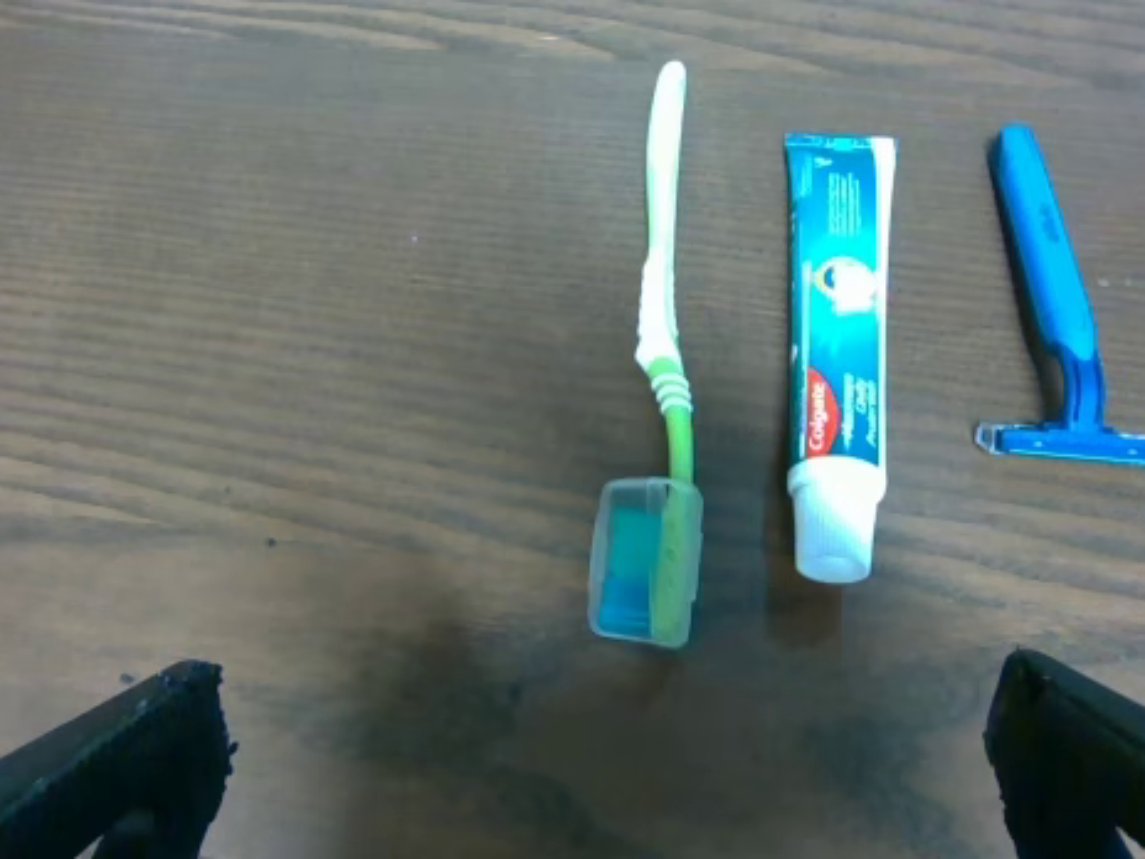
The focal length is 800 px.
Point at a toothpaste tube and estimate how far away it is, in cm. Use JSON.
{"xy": [840, 166], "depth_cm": 23.3}
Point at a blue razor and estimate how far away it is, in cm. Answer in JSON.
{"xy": [1074, 438], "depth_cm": 19.4}
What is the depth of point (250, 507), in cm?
19.7
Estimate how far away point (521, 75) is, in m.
0.271
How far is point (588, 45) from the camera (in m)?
0.278
